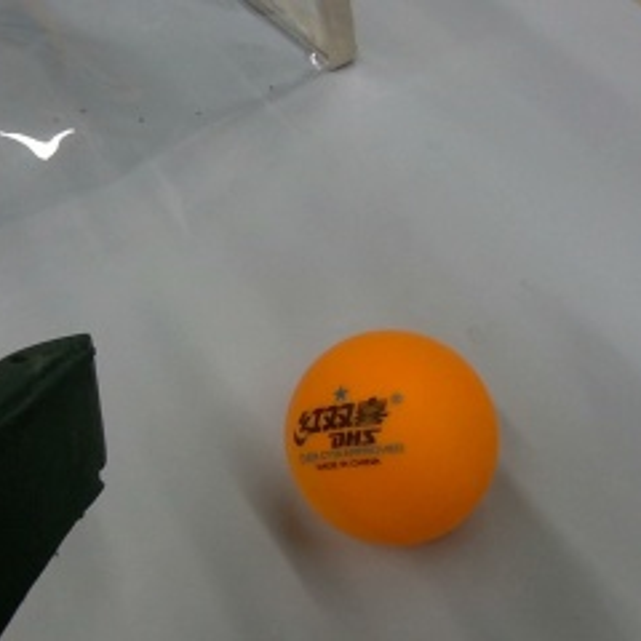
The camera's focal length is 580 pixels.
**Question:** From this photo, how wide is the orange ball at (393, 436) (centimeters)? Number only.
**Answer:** 3.7

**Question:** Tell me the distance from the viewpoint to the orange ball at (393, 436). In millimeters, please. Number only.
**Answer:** 92

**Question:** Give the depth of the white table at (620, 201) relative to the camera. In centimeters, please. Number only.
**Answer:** 16.4

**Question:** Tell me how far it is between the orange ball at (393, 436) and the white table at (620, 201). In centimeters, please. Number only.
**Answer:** 11.5

